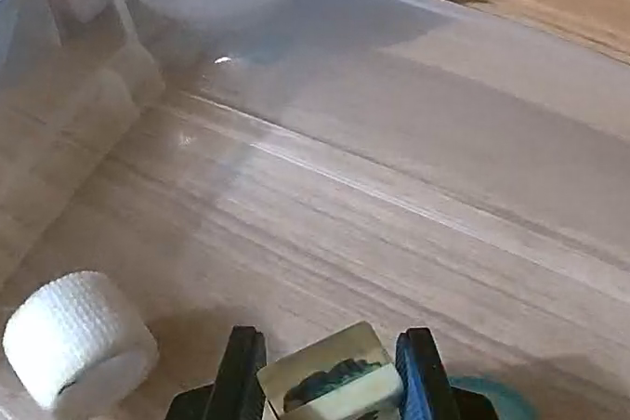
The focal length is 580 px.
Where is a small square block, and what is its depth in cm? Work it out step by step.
Position in the image: (333, 392)
Endpoints: (278, 419), (391, 363)
Size in pixels = sqrt((391 - 278)**2 + (419 - 363)**2) = 126 px
Actual size ~ 2.5 cm
Depth = focal length * actual size / size in pixels = 580 * 2.5 / 126 = 11.5 cm
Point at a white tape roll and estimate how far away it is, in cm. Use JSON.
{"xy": [80, 346], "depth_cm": 12.7}
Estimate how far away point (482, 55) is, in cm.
14.1
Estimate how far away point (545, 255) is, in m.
0.179
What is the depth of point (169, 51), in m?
0.214
